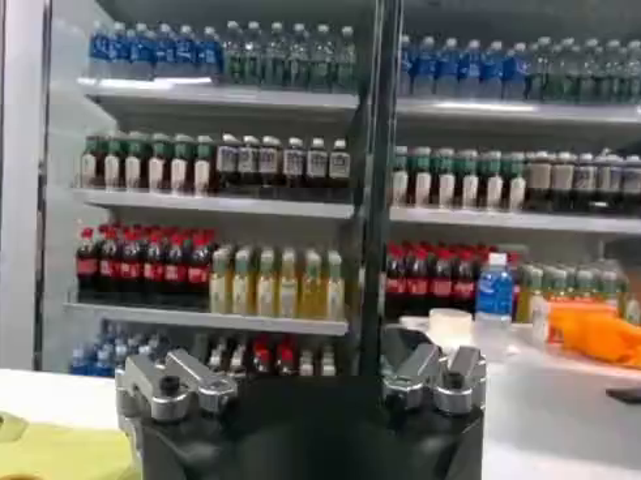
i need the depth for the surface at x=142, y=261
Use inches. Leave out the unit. 52.5
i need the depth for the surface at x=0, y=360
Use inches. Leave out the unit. 74.5
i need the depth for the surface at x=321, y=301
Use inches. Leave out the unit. 52.9
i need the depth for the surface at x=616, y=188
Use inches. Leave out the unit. 55.5
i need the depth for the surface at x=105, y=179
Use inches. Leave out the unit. 52.8
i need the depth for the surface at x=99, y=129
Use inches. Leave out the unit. 58.5
